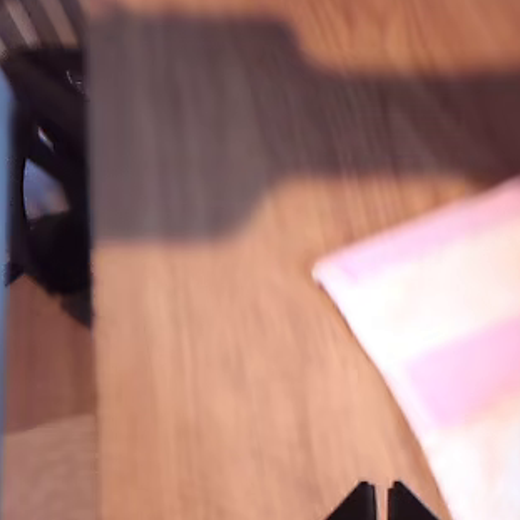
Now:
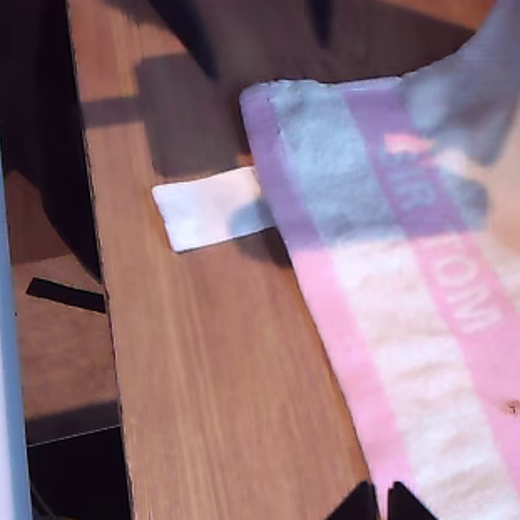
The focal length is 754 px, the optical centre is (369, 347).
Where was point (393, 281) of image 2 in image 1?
out of view
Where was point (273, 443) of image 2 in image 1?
out of view
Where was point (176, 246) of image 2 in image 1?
out of view
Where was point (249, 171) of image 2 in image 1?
out of view
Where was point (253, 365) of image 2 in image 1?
out of view
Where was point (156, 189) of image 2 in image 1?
out of view
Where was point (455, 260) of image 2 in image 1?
out of view
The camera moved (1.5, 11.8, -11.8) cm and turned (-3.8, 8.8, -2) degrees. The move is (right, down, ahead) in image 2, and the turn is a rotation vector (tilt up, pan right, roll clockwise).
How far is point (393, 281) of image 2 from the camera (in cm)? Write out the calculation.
Match in image 1: out of view, so can't triangulate
Depth by eye: about 26.9 cm
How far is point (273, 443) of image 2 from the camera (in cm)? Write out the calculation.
Match in image 1: out of view, so can't triangulate
Depth by eye: about 24.0 cm
